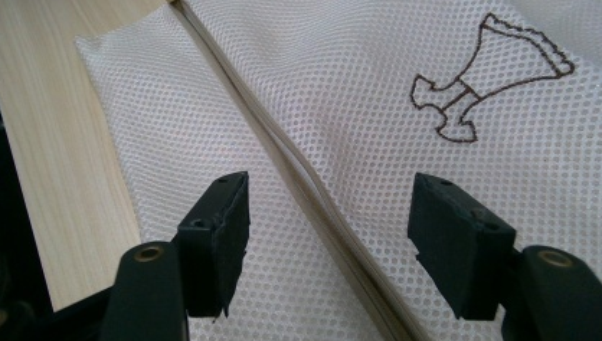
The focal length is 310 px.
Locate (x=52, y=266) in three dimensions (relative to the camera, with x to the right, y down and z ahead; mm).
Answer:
(-136, 53, 169)

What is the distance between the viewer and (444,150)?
0.16m

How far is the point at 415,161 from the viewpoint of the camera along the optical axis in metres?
0.16

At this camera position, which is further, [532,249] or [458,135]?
[458,135]

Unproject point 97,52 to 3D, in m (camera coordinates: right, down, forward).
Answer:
(-0.149, -0.087, 0.227)

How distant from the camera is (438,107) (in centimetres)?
17.0

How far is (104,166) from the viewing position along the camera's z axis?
19.2 cm

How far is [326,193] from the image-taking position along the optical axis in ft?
0.53

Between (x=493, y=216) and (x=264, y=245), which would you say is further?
(x=264, y=245)

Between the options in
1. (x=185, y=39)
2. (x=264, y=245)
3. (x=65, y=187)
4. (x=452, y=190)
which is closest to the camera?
(x=452, y=190)

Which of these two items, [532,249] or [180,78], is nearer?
[532,249]

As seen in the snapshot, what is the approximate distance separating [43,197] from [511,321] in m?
0.24

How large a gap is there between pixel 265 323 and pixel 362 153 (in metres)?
0.10

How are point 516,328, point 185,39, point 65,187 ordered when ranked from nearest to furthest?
point 516,328 → point 65,187 → point 185,39

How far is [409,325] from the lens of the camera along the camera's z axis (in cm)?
13.2

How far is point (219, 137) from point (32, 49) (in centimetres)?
19.1

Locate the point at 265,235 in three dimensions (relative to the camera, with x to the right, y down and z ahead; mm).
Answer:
(-18, 33, 159)

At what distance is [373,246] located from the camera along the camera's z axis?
0.15 meters

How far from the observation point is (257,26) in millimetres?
219

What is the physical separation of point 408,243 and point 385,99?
3.11 inches

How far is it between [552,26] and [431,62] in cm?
7.2

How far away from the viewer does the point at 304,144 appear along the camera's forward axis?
16.8 centimetres

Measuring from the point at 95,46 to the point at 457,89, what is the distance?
250 mm
